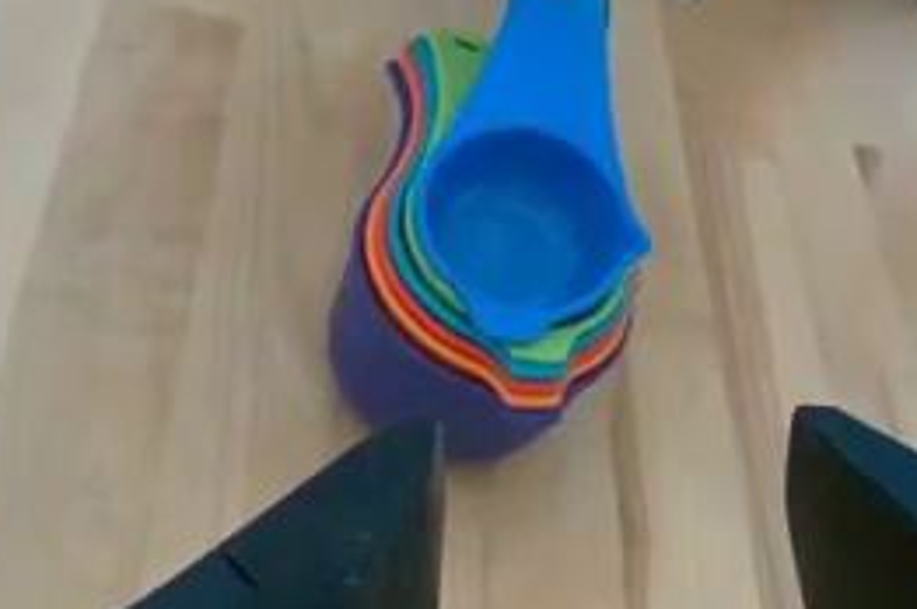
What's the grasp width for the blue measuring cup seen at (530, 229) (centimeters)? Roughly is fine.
6 centimeters
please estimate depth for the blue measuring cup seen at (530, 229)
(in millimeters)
Estimated at 330 millimeters.
